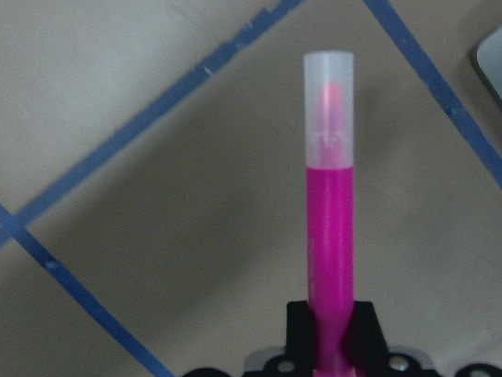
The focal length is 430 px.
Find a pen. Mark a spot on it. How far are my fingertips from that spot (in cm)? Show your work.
Where the fingertips would meet: pixel (329, 327), depth ~ 16.0 cm
Pen: pixel (327, 69), depth ~ 13.8 cm
Forward = object depth - fingertip depth = 13.8 - 16.0 = -2.2 cm
Right of the fingertips ~ -0.2 cm
Down from the fingertips ~ -9.1 cm
Distance = sqrt(forward**2 + right**2 + down**2) = sqrt((-2.2)**2 + (-0.2)**2 + (-9.1)**2) = 9.4 cm
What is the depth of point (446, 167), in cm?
24.6
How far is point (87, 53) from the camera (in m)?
0.227
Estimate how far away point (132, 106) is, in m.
0.234
